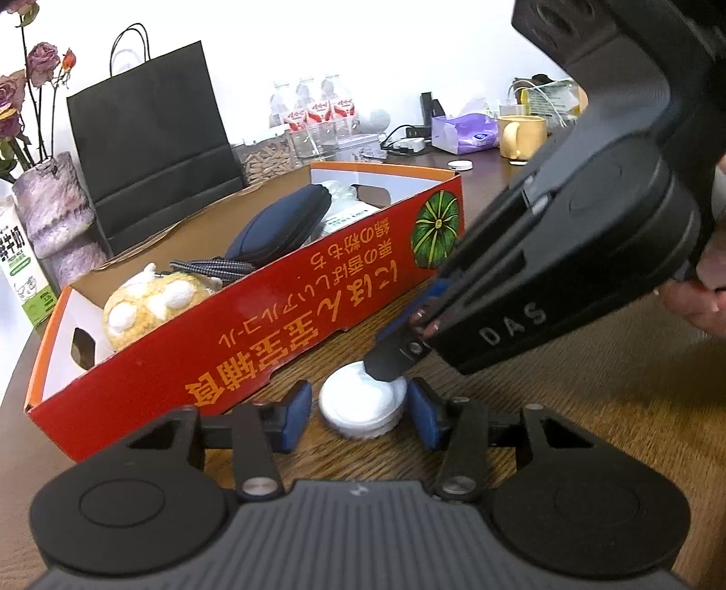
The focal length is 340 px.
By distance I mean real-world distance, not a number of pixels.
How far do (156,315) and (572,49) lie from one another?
29.1 centimetres

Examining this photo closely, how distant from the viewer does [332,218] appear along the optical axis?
27.4 cm

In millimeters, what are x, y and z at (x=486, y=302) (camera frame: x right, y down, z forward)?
(31, 0, 78)

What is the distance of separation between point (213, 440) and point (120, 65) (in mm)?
705

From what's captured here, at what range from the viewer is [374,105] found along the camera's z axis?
683 millimetres

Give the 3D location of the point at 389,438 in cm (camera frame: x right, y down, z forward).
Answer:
(1.4, 6.5, 15.4)

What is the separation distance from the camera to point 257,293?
16.7 cm

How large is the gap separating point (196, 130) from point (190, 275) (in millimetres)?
368

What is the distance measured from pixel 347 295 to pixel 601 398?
0.161 meters

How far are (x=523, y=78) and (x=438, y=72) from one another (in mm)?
505

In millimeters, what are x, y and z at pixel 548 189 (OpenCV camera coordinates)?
(60, -36, 91)

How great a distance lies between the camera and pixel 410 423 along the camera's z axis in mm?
159

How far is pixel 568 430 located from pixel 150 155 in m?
0.600

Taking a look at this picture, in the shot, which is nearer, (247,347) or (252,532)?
(252,532)

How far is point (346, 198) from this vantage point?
1.074 ft

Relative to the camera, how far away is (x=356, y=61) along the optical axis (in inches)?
25.98

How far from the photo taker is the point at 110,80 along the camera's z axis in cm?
33.9

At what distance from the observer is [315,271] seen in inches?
7.33

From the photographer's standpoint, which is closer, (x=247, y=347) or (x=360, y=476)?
(x=360, y=476)

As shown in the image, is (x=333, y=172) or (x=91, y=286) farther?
(x=333, y=172)

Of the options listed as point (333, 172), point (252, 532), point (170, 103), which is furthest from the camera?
point (170, 103)

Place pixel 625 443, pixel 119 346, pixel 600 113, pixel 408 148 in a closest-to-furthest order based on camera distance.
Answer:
pixel 600 113 < pixel 625 443 < pixel 119 346 < pixel 408 148

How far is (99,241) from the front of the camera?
0.458m
